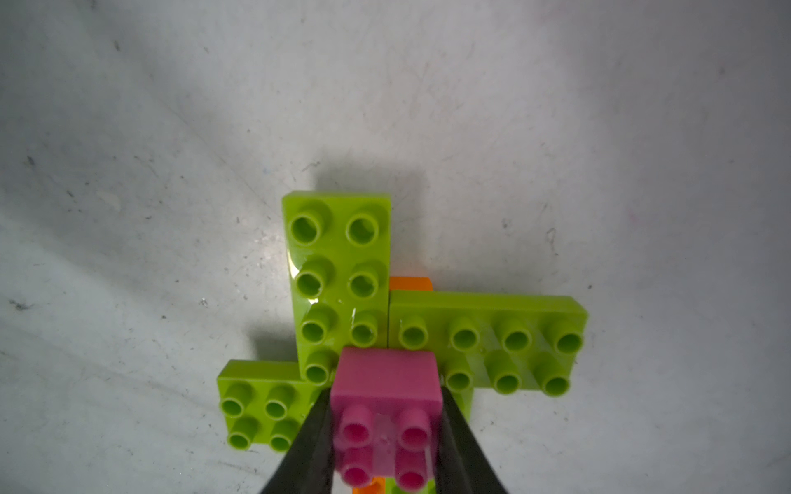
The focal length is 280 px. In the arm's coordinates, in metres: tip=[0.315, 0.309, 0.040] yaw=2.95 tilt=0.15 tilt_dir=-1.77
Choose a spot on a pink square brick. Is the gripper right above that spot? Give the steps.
Pink square brick: pixel (387, 385)
Where the gripper would land: (390, 405)
Error right in the picture ~ -0.001 m
Error up in the picture ~ 0.019 m
Picture right, in the arm's axes = (cos(yaw), sin(yaw)) = (cos(2.95), sin(2.95)) = (-0.982, 0.190)
Picture up, in the arm's axes = (-sin(yaw), cos(yaw)) = (-0.190, -0.982)
Move = error right * picture right + error up * picture up = -0.001 * (-0.982, 0.190) + 0.019 * (-0.190, -0.982) = (-0.003, -0.019) m
Goal = tip + move = (0.315, 0.309) + (-0.003, -0.019) = (0.312, 0.290) m
Length of the move = sqrt((-0.003)**2 + (-0.019)**2) = 0.019 m
Lined up (within 0.02 m)? 0.019 < 0.02, so yes
